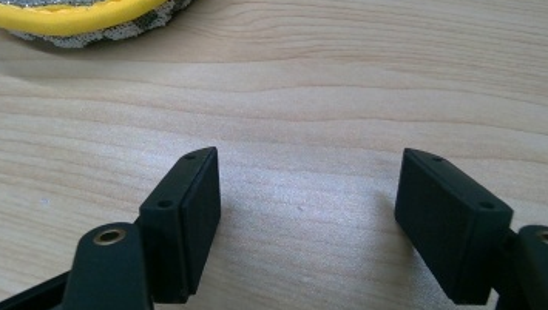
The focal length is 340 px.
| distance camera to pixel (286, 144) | 0.12m |
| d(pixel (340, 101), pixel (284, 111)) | 0.02m |
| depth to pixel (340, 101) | 0.13m |
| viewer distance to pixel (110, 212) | 0.11m |
